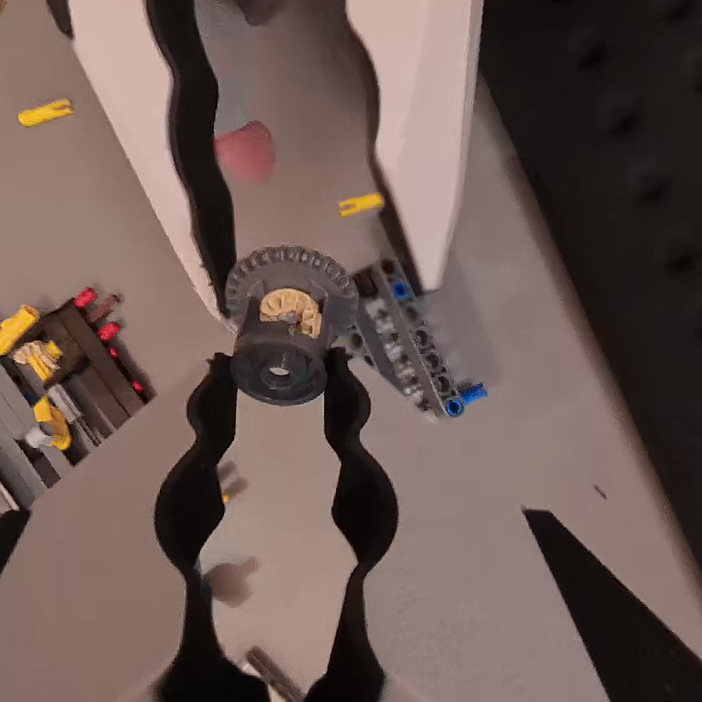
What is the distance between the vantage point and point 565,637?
0.076 metres

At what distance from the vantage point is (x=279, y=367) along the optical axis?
137mm

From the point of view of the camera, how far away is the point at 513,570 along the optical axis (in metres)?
0.086

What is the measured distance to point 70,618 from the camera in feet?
0.237

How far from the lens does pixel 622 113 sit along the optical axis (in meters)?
0.220

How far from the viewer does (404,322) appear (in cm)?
22.1

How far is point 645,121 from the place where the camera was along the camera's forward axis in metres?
0.219
